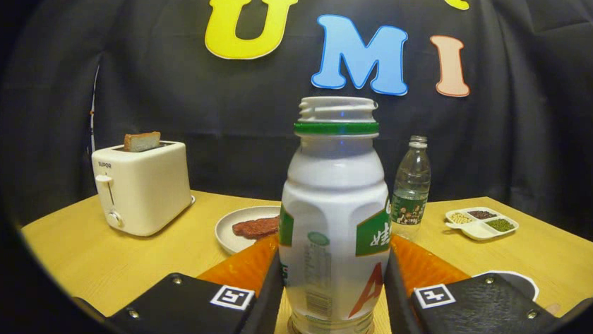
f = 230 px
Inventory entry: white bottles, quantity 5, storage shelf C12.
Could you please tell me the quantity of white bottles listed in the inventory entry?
The inventory entry lists a quantity of 5 white bottles.

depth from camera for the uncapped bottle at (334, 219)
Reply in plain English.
9.0 cm from the camera.

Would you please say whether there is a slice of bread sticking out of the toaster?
Yes, a slice of bread is sticking out of the top of the toaster.

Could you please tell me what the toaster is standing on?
The toaster is standing on a light yellowish-brown tabletop.

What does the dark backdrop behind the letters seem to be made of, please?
Black fabric

